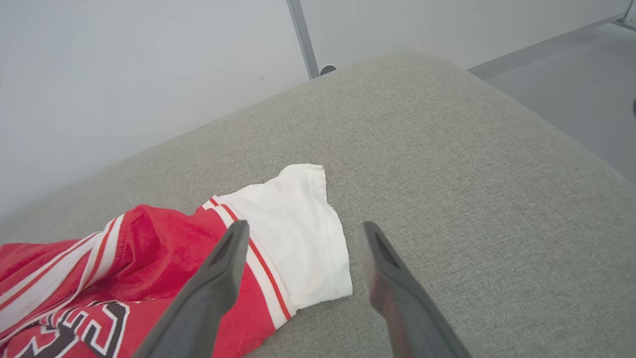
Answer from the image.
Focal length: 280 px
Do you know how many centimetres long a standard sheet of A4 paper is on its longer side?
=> 29.7 centimetres
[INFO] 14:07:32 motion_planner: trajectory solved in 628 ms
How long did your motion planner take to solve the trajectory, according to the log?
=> It took 628 ms.
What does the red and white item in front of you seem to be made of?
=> It seems to be made of soft fabric.
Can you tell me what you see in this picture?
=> I see a crumpled red and white garment with stripes and dark markings lying on a grey surface, with two dark gripper fingers in front of it.
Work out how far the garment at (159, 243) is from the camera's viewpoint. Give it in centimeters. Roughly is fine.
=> 22 cm
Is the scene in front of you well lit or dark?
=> It is fairly well lit, with soft, even light.
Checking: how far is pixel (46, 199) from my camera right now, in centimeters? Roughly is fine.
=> 42 cm
